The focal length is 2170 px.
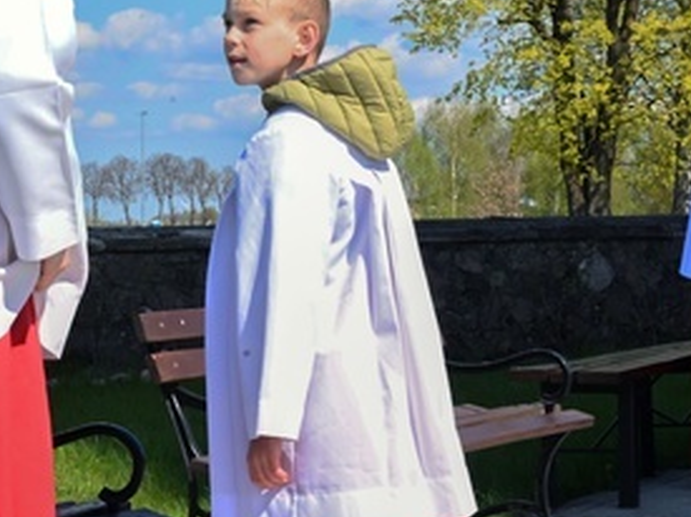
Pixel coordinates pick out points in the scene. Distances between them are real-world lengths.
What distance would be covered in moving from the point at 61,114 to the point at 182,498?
5.39 metres

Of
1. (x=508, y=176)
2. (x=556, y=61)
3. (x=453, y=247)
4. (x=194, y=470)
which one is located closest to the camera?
(x=194, y=470)

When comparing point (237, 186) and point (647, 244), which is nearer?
point (237, 186)

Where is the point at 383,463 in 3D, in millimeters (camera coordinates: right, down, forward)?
(78, 426, 4524)

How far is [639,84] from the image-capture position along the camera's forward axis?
34633 mm

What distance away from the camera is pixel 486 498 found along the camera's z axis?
8834mm

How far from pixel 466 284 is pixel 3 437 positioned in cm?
1368

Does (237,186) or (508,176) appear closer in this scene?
(237,186)

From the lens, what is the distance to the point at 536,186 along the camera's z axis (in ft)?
177

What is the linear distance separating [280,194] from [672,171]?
3272 centimetres

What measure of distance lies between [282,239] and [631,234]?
45.8ft

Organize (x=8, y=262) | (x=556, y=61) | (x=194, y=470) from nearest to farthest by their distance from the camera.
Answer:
(x=8, y=262), (x=194, y=470), (x=556, y=61)

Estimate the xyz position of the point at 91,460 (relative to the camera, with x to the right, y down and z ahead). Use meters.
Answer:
(-1.15, 0.92, 9.80)

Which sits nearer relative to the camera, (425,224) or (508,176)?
(425,224)

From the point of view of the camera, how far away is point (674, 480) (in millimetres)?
9714

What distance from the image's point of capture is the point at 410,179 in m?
68.3

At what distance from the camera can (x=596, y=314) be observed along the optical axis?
17980 millimetres

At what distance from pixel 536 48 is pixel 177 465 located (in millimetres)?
24909

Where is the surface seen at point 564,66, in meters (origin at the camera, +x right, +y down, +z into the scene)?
(3.41, -3.00, 33.97)

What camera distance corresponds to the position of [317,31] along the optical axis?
471 centimetres

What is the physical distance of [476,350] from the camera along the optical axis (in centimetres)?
1720

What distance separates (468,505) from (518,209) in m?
53.2

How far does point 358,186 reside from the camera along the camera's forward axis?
4.64 metres
